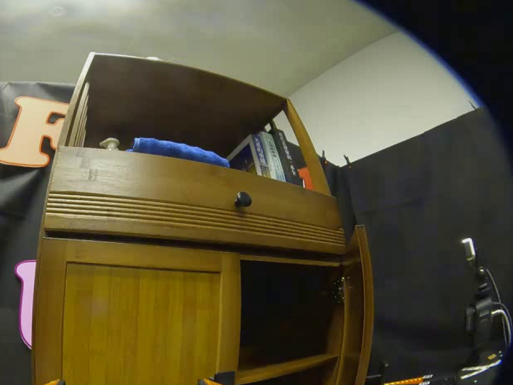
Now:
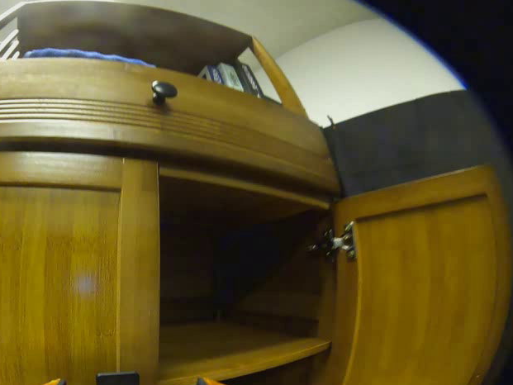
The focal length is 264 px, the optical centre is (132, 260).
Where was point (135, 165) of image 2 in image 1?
[228, 256]
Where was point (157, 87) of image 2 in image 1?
[239, 196]
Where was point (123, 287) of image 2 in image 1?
[222, 327]
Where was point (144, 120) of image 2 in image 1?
[231, 222]
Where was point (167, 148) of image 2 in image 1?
[245, 243]
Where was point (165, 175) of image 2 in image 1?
[243, 259]
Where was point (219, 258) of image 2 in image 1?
[255, 294]
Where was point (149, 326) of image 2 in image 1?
[234, 348]
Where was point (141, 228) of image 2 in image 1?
[232, 294]
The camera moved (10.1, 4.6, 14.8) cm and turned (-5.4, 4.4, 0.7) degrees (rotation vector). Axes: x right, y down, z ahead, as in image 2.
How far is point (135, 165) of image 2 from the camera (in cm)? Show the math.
Same point in image 1: (228, 256)
Lens distortion: too large to triangulate
Estimated depth ≈ 20.3 cm
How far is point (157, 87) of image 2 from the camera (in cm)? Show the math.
Same point in image 1: (239, 196)
Lens distortion: too large to triangulate
Estimated depth ≈ 19.4 cm
